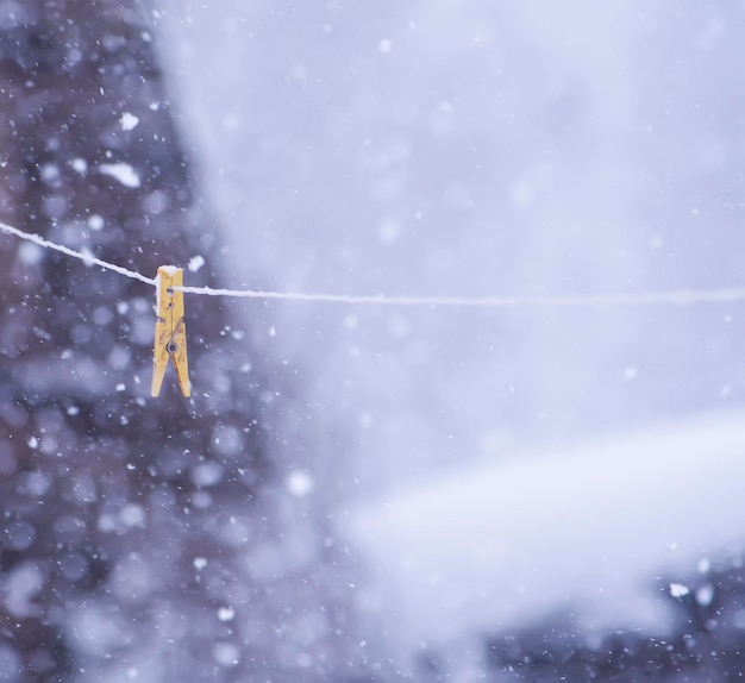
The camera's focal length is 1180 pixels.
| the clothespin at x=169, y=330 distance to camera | 26 inches |
